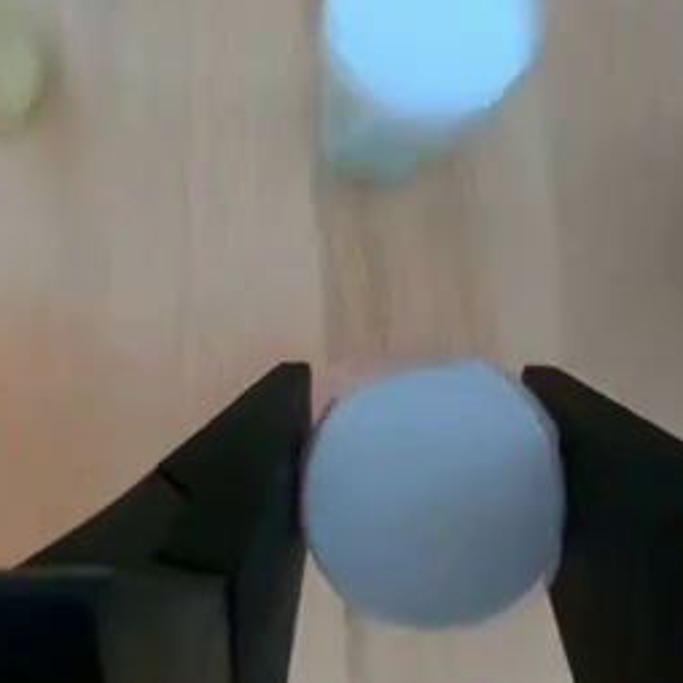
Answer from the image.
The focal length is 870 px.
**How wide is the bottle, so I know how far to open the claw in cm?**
Approximately 2.6 cm

